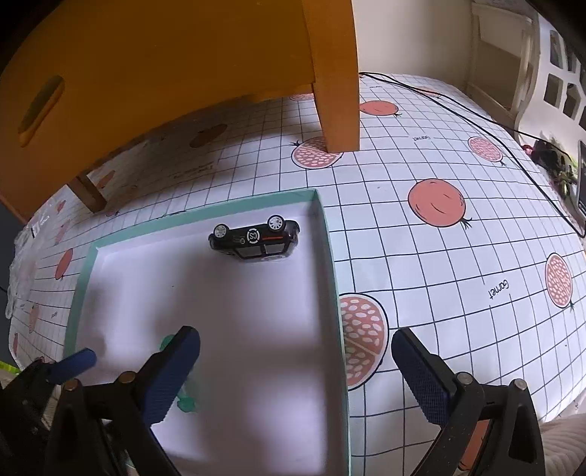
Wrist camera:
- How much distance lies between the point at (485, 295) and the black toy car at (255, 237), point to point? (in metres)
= 0.195
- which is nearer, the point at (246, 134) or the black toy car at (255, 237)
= black toy car at (255, 237)
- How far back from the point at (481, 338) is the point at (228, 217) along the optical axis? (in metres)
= 0.088
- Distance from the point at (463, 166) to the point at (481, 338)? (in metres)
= 0.209
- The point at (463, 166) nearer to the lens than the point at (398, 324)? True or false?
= false
